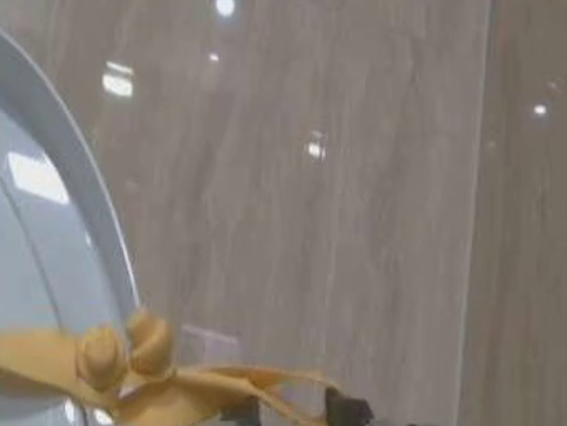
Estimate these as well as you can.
### The point at 519,159 is how far from the camera? [mm] Digits only.
581

### How far does the point at 197,228 sit from the point at 426,134? [mm] Digits only.
262

### What's the depth of the point at 337,104 in this frame? [mm] Digits only.
594

### Say the depth of the point at 462,192. [mm] Digits only.
594

### How far is the point at 552,149 to the point at 519,159? [mm] Digits only.
51

